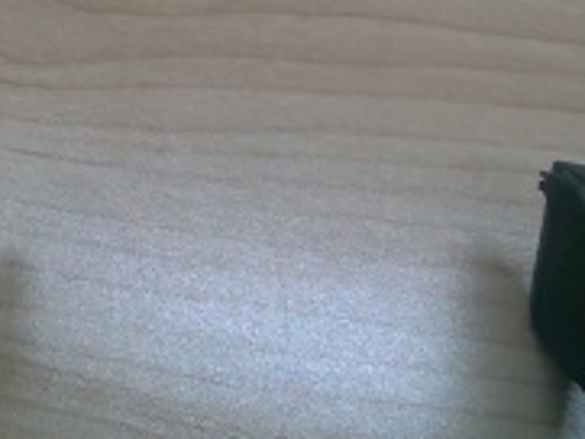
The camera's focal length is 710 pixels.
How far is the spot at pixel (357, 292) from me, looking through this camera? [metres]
0.11 m

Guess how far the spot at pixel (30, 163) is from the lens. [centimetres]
11 cm

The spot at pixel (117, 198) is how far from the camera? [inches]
4 in

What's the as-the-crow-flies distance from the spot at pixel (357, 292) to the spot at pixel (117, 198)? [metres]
0.04 m

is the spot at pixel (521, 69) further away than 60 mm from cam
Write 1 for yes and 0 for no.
1

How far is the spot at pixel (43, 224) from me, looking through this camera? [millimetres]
106 mm

